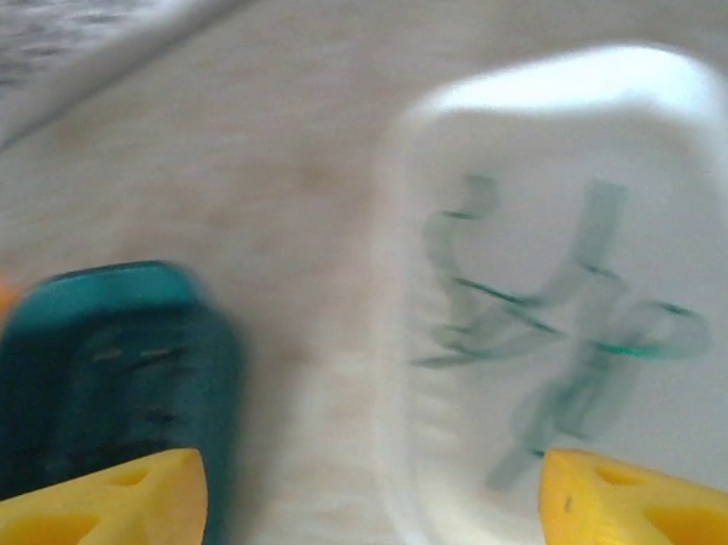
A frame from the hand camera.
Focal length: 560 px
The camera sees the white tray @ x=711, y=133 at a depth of 31 centimetres.
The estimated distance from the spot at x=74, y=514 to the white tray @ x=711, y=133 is 35 centimetres.
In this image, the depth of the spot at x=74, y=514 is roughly 7 centimetres.
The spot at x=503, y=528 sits 27 centimetres from the camera.
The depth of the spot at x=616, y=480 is 8 centimetres.
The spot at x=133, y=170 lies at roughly 47 centimetres from the camera.
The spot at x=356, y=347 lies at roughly 33 centimetres from the camera.
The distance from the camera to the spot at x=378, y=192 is 37 centimetres.
